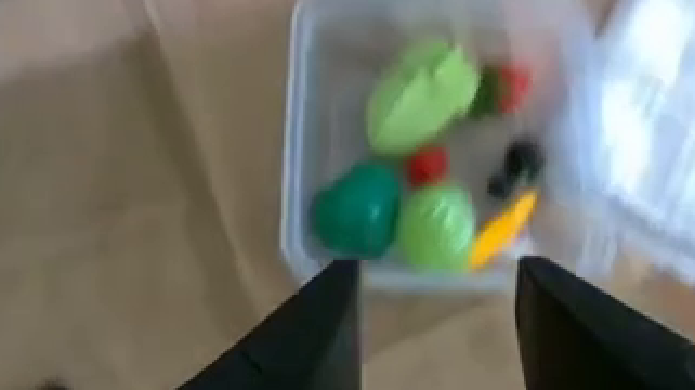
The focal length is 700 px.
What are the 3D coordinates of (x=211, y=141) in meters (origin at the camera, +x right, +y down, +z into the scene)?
(-0.082, -0.032, 0.427)

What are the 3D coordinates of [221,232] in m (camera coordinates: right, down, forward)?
(-0.072, 0.021, 0.411)

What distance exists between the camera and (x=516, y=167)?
416 mm

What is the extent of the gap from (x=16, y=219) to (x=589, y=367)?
39.1cm

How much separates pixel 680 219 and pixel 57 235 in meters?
0.365

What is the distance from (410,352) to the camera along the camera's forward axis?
15.69 inches

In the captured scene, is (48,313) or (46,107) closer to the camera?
(48,313)

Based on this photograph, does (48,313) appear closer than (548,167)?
Yes

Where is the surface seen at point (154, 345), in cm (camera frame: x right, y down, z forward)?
(-10.4, 8.1, 39.0)

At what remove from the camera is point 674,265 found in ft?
1.386

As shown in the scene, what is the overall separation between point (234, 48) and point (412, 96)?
0.126 m

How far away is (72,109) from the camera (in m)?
0.426

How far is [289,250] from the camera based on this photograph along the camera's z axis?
0.343 metres

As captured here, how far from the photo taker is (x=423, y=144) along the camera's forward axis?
0.423 metres

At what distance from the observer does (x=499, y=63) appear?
42.3 cm

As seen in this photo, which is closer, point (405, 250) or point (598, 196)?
point (405, 250)

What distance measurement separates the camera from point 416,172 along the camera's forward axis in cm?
40.8

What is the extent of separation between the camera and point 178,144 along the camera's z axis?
0.425 meters

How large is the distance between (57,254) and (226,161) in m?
0.107

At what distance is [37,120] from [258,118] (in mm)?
130

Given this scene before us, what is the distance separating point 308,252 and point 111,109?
15.8 cm
